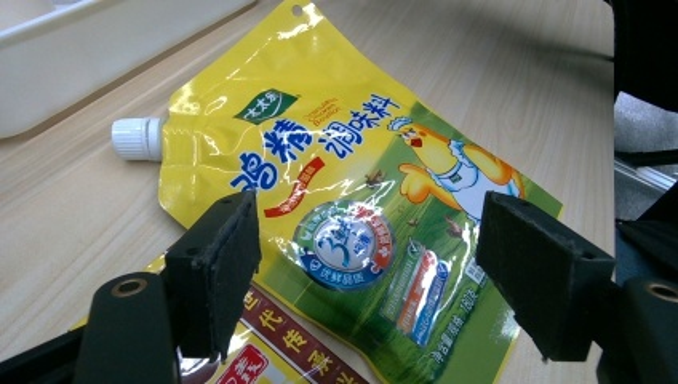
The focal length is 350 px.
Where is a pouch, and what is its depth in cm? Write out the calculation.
Pixel: (344, 199)
Endpoints: (199, 75), (515, 330)
Span in the image = √((515 − 199)² + (330 − 75)²) = 406 px
Physical span ≈ 20.1 cm
Distance = focal length × physical span / span in the image = 350 × 20.1 / 406 = 17.3 cm
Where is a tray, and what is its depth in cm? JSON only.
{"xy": [96, 55], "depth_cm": 17.3}
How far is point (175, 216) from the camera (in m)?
0.15
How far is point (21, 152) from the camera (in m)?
0.16
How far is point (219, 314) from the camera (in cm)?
7.0
